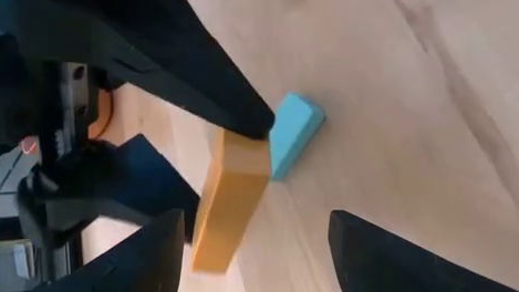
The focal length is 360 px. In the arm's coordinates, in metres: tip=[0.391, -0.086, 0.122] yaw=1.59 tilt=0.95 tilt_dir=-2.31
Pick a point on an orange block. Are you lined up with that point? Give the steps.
Orange block: pixel (240, 165)
Where the gripper would land if lowered straight down: (412, 240)
Gap right in the image: about 0.006 m (measured in the arm's xy plane; from this camera angle, the point appears left of the landing spot)
Gap up in the image: about 0.017 m
Image right, in the arm's axes = (cos(yaw), sin(yaw)) = (cos(1.59), sin(1.59)) = (-0.019, 1.000)
Image up, in the arm's axes = (-sin(yaw), cos(yaw)) = (-1.000, -0.019)
Move = gap right * image right + gap up * image up = 0.006 * (-0.019, 1.000) + 0.017 * (-1.000, -0.019) = (-0.017, 0.006) m
New position = tip + move = (0.391, -0.086) + (-0.017, 0.006) = (0.374, -0.080) m
Length of the move = sqrt((-0.017)^2 + 0.006^2) = 0.018 m
Lined up (within 0.02 m)? 0.018 < 0.02, so yes
